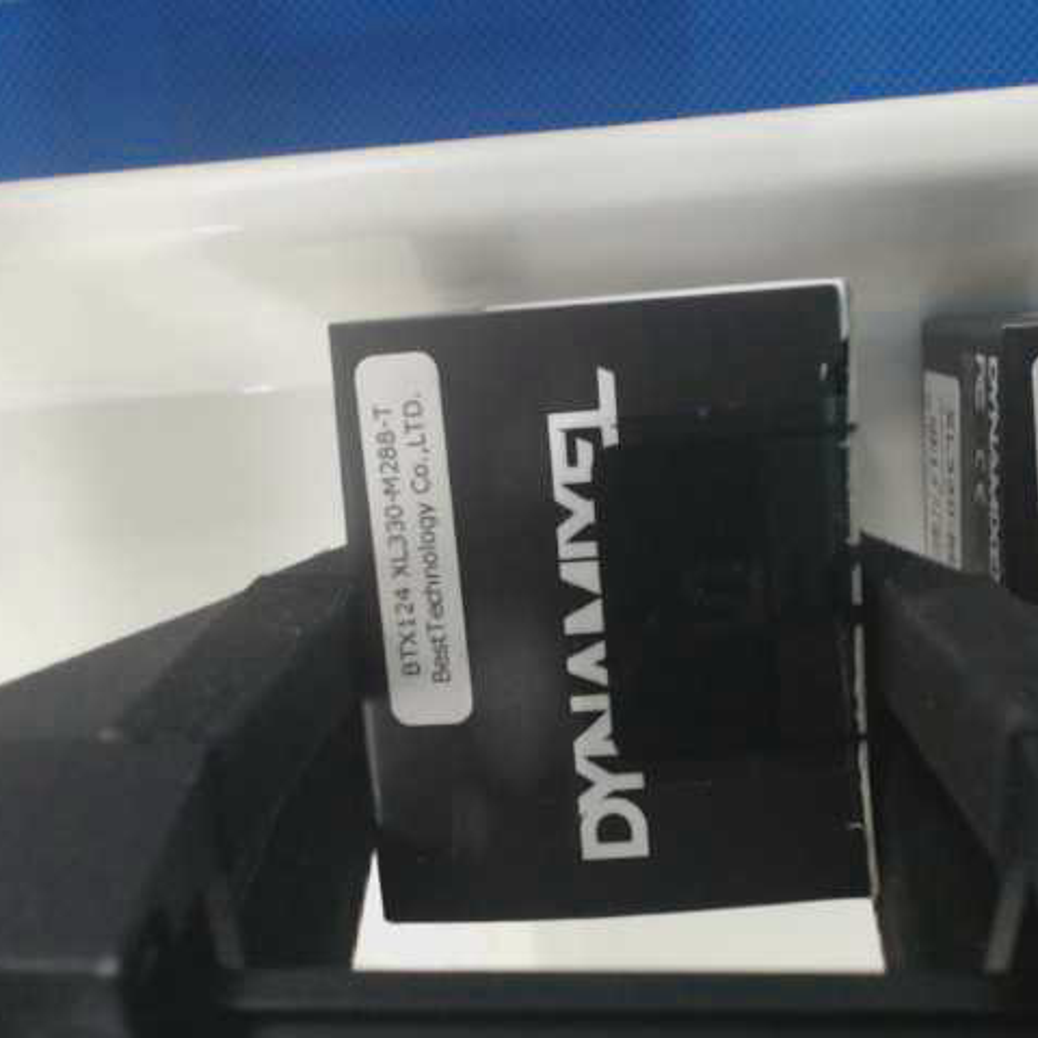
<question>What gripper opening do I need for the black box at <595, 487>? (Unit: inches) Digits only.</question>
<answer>1.8</answer>
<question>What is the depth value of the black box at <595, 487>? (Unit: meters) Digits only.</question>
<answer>0.129</answer>
